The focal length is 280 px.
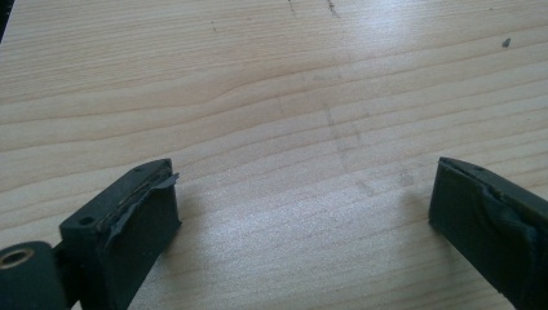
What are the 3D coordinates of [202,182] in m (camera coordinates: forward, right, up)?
(0.111, -0.028, -0.011)

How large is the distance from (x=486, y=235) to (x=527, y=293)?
1.4 centimetres

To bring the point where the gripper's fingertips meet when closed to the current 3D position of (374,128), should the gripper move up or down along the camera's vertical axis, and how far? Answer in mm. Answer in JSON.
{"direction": "up", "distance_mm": 19}

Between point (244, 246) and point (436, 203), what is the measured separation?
66 mm

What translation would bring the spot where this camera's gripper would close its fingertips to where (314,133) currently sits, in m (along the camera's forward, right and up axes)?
(0.006, 0.008, 0.017)

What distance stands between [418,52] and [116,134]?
14.6cm

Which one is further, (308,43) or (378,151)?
(308,43)

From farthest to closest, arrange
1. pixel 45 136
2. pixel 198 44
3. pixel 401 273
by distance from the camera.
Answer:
1. pixel 198 44
2. pixel 45 136
3. pixel 401 273

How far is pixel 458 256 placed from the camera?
9.9 cm

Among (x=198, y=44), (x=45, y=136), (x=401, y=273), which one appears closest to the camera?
(x=401, y=273)

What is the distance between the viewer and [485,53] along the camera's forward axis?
137 millimetres

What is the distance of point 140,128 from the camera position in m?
0.121

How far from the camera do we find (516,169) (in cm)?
11.1

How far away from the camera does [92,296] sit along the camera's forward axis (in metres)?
0.060

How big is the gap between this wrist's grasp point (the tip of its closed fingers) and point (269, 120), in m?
0.027

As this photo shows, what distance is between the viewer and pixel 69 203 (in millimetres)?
107

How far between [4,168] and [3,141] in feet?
0.045

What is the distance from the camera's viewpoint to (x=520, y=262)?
61mm

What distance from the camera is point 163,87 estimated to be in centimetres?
13.0

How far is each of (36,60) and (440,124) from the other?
0.193 m

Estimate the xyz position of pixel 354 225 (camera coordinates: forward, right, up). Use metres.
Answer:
(0.104, 0.030, -0.026)

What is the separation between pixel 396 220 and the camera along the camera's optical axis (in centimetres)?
10.5

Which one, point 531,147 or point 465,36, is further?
point 465,36

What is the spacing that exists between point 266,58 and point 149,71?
5.7 centimetres

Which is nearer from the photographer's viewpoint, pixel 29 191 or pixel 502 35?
pixel 29 191

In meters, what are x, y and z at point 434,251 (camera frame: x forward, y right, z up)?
(0.100, 0.058, -0.034)

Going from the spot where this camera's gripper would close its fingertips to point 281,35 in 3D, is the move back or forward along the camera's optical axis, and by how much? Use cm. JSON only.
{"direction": "forward", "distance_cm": 3.0}
